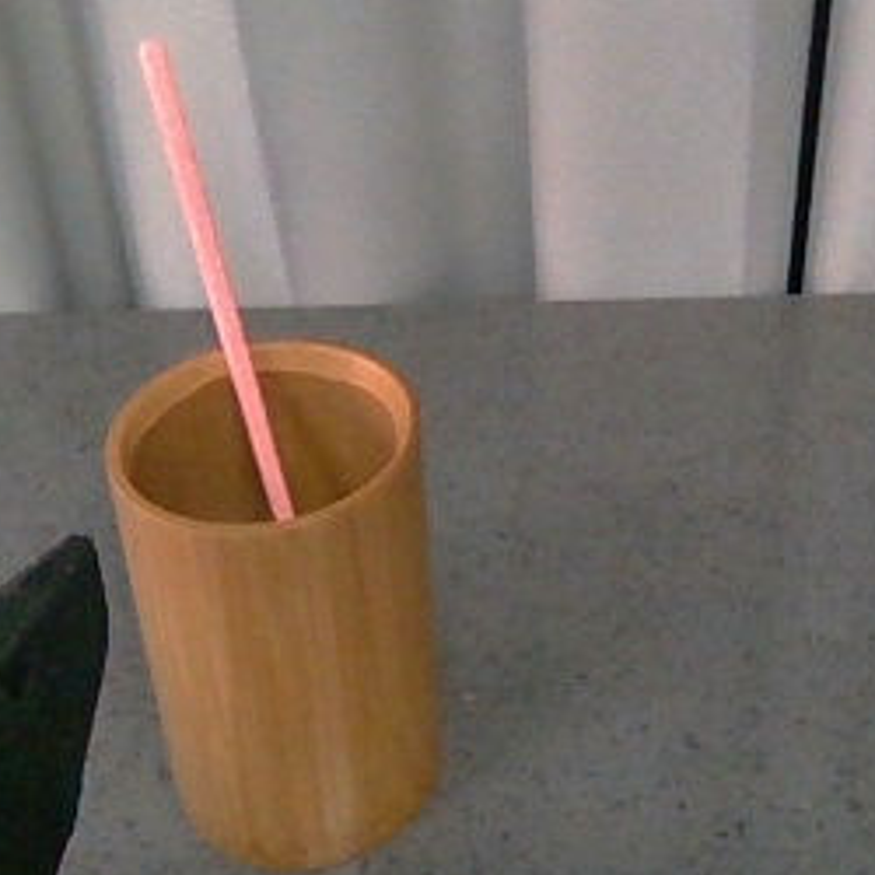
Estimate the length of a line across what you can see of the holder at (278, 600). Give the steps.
Physical size ≈ 7.6 cm
Opposite edges: (138, 618), (431, 597)
Apparent size = √((431 - 138)² + (618 - 597)²) = 294 px
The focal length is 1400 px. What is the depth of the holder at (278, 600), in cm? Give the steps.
Distance = focal length × physical size / apparent size = 1400 × 7.6 / 294 = 36.2 cm
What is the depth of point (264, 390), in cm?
40.0
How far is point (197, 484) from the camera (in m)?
0.396
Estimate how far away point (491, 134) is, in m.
0.661
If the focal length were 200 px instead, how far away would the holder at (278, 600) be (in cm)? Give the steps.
Distance = focal length × physical size / apparent size = 200 × 7.6 / 294 = 5.2 cm
